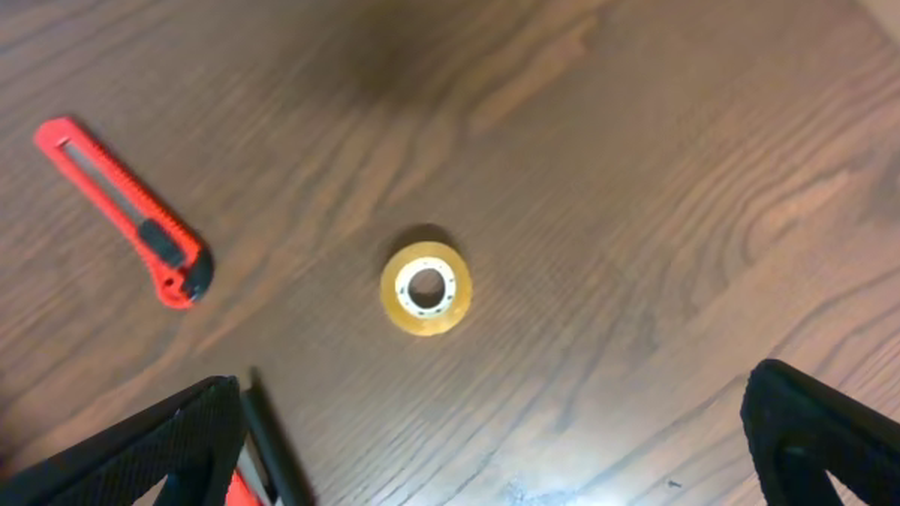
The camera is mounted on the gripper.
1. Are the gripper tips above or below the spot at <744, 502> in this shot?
Above
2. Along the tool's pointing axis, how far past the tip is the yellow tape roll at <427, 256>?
189 mm
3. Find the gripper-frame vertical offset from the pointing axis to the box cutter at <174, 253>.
62 mm down
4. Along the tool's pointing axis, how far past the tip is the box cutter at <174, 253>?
191 mm
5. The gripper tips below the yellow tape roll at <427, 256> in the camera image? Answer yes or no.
Yes
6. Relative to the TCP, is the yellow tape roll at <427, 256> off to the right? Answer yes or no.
No
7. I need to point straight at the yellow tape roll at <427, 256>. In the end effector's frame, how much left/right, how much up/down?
30 mm left, then 63 mm down
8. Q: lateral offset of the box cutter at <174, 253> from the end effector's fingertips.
185 mm left
